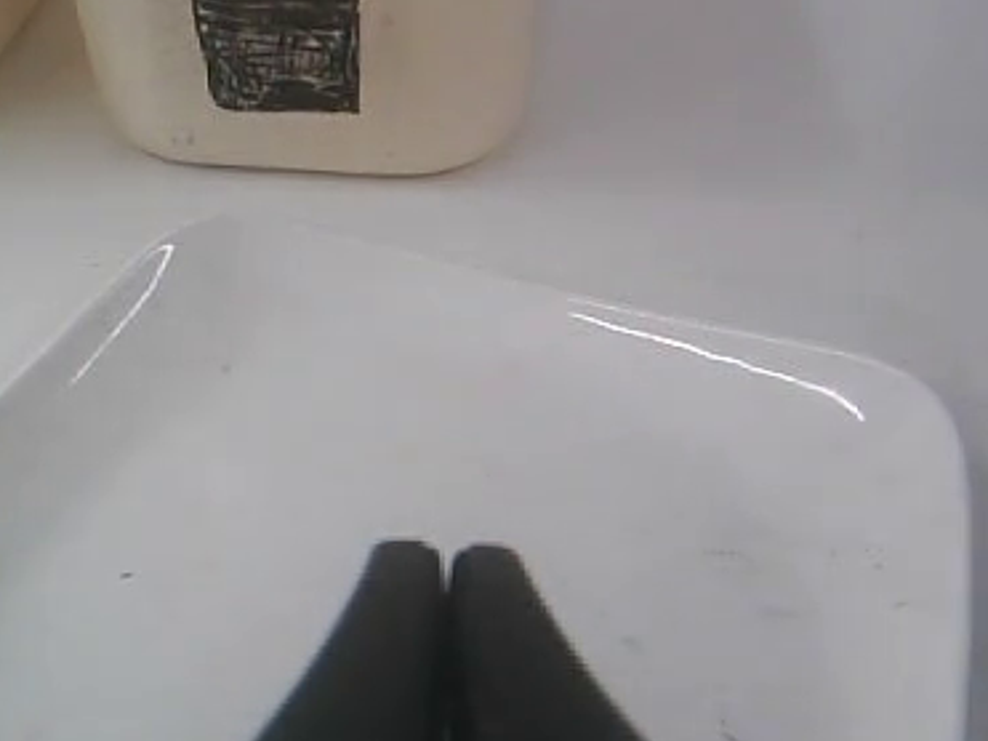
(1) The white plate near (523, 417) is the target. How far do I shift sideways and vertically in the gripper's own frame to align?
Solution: right: 1.0 inches, down: 3.7 inches
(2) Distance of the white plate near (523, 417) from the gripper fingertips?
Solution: around 9.9 inches
